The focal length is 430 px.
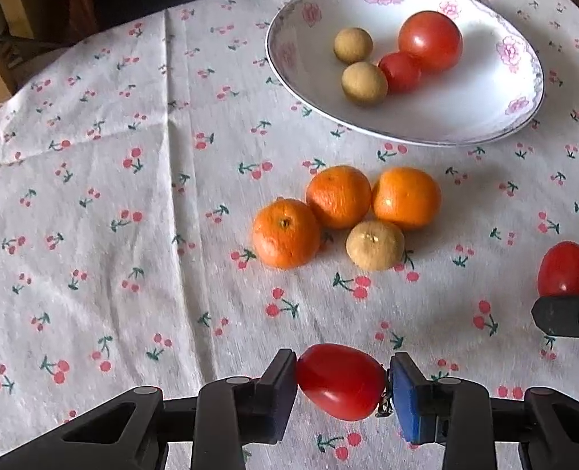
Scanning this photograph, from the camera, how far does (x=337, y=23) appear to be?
0.946ft

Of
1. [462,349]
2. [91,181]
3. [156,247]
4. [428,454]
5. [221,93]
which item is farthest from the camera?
[221,93]

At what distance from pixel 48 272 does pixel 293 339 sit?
0.141 m

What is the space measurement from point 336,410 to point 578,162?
0.756ft

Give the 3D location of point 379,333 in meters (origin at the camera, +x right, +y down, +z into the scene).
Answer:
(0.041, 0.045, 0.189)

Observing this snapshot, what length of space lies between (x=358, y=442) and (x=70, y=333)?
0.491 feet

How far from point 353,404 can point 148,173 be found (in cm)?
17.7

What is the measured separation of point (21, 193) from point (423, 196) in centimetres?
24.3

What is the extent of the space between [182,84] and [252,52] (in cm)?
5.6

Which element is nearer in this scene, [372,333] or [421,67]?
[372,333]

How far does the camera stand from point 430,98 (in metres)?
0.255

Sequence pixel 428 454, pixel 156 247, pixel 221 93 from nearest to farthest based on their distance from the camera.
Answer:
pixel 428 454
pixel 156 247
pixel 221 93

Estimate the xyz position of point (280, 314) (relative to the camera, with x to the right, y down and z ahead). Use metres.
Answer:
(-0.004, 0.037, 0.197)

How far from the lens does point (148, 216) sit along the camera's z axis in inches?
8.93

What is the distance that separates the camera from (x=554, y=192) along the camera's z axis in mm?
224

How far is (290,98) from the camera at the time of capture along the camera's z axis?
0.267 meters

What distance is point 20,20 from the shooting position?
0.283 m

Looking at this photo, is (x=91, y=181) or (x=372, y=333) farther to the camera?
(x=91, y=181)

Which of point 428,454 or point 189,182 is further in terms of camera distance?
point 189,182

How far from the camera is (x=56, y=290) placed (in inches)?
8.08

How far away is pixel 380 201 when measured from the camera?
0.200m

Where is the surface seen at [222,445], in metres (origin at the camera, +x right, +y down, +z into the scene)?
(-0.014, 0.039, 0.073)

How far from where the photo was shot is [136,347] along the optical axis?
0.190 metres
